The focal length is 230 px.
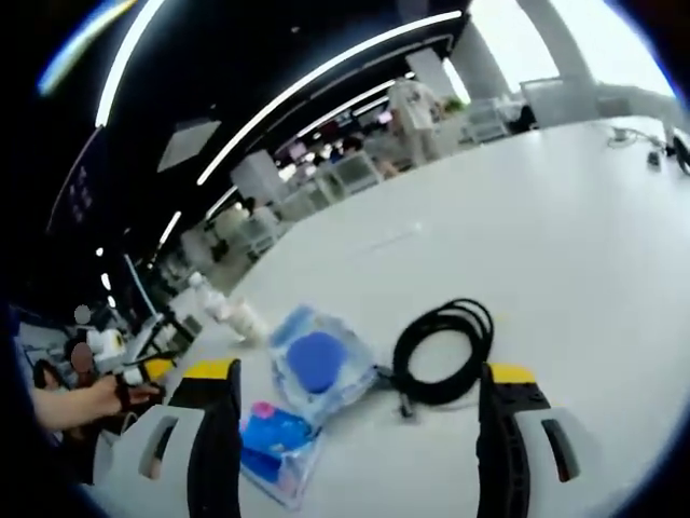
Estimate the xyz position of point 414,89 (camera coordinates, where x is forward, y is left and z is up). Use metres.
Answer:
(1.984, -0.668, 1.994)

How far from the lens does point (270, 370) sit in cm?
31.6

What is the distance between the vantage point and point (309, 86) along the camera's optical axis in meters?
3.926

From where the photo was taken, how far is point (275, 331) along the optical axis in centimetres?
36.5

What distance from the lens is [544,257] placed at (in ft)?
0.706

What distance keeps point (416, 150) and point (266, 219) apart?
2227mm

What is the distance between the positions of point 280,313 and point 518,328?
42.6cm

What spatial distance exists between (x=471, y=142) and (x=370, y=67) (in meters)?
3.421

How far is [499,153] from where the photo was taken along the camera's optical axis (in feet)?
1.920

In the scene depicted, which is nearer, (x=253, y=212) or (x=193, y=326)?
(x=193, y=326)

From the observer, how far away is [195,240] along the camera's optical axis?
463.3 cm

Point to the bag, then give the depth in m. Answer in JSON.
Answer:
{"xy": [315, 362], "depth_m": 0.272}

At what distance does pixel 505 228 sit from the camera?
30.5 cm

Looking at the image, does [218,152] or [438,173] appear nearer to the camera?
[438,173]

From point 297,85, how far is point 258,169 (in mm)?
2661

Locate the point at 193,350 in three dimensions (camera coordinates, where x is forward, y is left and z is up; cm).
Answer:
(55.4, 51.9, -27.7)

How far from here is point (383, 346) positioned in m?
0.256

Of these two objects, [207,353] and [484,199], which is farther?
[207,353]
